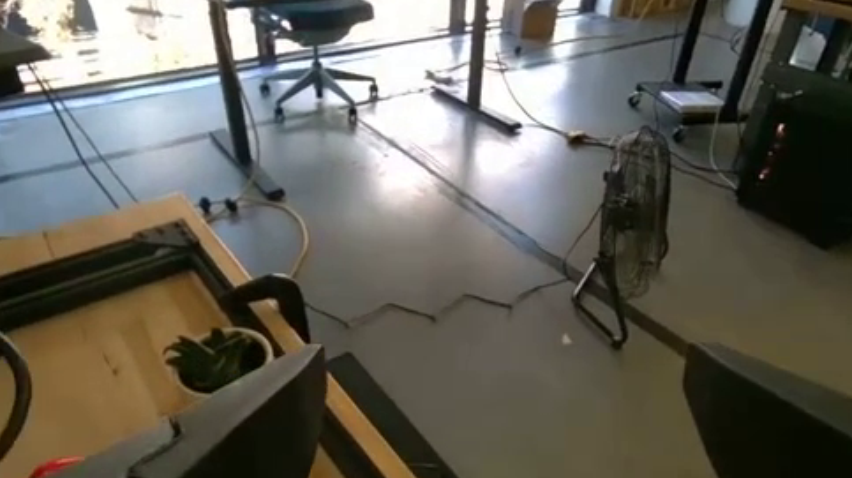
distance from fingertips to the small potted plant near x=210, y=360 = 39.3 centimeters
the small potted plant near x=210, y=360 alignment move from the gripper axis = 20.6 centimeters to the left / 16.9 centimeters down
